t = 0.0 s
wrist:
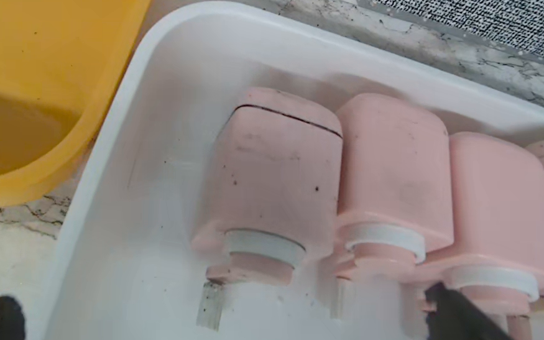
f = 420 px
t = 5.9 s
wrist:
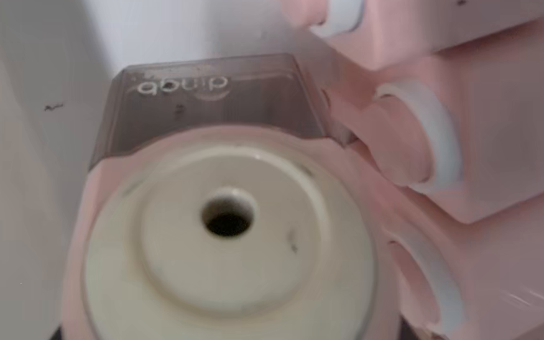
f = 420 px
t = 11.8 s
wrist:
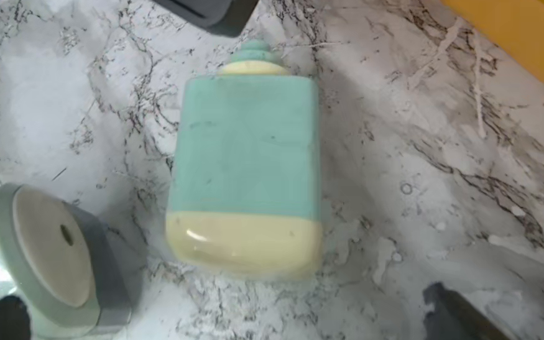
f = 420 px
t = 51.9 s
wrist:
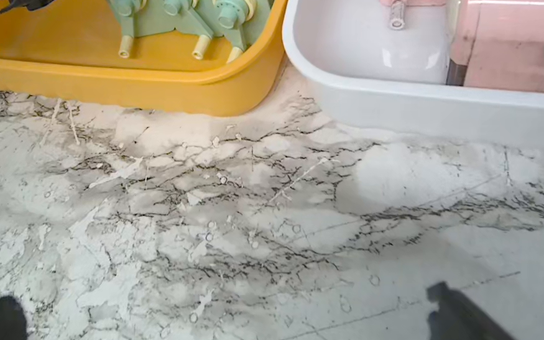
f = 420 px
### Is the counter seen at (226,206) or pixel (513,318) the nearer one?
pixel (513,318)

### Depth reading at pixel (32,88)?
0.369 metres

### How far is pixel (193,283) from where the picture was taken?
0.291 metres

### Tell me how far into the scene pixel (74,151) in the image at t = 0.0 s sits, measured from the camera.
0.168 metres

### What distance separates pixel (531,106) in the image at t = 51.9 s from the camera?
0.224 metres

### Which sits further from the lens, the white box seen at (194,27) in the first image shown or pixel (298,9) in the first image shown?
pixel (298,9) in the first image shown

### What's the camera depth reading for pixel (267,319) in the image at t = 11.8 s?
0.212 metres

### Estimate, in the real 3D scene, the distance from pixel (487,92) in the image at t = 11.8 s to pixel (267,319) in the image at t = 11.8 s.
0.158 metres

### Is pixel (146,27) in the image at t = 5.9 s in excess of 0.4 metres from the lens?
no

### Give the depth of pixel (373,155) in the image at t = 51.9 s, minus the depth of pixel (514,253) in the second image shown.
0.155 metres

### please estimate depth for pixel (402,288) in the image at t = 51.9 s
0.268 metres

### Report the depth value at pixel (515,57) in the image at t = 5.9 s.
0.119 metres

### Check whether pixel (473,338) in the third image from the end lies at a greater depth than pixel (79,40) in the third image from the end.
yes

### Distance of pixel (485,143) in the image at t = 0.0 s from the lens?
0.230 metres

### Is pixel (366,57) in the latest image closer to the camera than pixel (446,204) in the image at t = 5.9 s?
no

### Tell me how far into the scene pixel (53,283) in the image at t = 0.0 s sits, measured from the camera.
0.151 metres

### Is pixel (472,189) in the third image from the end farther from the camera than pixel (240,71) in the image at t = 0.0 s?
no

